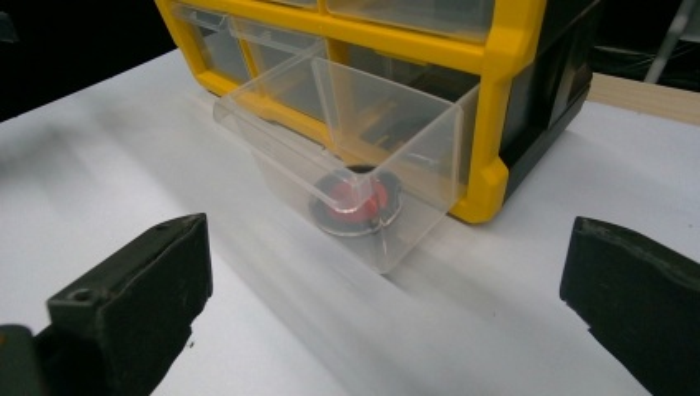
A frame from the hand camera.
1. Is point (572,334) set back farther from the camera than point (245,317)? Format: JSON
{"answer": false}
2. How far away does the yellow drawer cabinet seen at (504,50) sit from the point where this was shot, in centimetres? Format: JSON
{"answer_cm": 15.5}
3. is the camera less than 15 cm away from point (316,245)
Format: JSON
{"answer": false}
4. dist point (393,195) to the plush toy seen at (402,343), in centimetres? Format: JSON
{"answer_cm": null}
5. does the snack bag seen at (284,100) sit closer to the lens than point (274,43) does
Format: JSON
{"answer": null}
